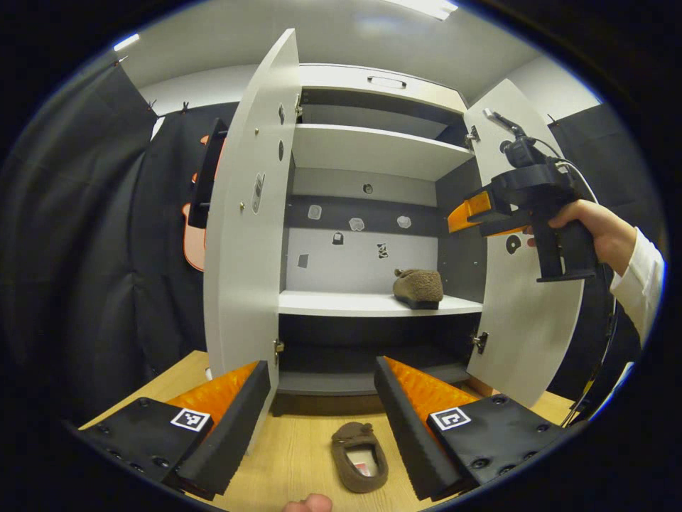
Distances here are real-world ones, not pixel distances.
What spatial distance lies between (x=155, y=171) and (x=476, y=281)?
139.4 centimetres

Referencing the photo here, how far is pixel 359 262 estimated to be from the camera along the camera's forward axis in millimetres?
794

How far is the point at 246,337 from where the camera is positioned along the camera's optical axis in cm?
22.0

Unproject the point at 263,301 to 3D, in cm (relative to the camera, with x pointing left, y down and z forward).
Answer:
(10.9, 7.4, 30.4)

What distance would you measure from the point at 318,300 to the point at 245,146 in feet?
1.36

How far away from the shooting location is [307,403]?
0.46 meters

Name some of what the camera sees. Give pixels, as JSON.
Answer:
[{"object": "bench", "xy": [359, 455]}]

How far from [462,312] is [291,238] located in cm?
58.8

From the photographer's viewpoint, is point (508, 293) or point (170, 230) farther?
point (170, 230)

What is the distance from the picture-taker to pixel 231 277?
182 mm

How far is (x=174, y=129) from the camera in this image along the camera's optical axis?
81.9 centimetres

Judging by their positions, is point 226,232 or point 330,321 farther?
point 330,321

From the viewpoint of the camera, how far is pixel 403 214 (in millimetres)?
806

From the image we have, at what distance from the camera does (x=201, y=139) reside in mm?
873

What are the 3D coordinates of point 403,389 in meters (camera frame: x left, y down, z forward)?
(-0.036, 0.081, 0.100)

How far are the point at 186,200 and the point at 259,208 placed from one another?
34.72 inches

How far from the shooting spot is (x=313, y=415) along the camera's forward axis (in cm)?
41.5
